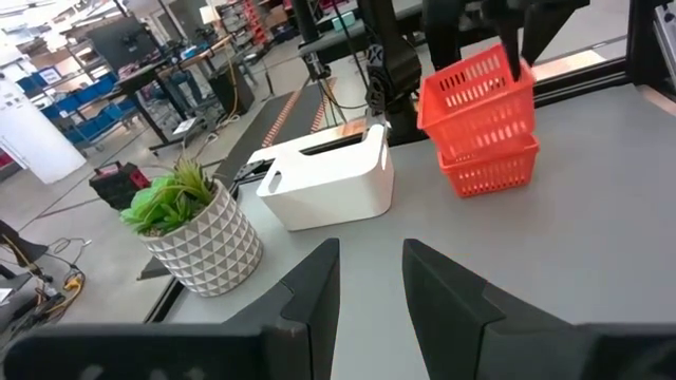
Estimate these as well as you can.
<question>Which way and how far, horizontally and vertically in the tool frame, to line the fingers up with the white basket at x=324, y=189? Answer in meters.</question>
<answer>To center the white basket at x=324, y=189 on the tool axis, the gripper moves 0.04 m to the left and 0.11 m down.</answer>
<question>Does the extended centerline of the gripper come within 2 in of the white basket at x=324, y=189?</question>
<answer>no</answer>
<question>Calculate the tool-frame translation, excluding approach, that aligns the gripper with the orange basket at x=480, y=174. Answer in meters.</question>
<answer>You'd move 0.18 m to the right and 0.08 m down.</answer>
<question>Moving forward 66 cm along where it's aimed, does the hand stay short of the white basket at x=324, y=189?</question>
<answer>no</answer>
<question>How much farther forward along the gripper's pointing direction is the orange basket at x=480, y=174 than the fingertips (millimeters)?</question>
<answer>Estimated 346 mm.</answer>
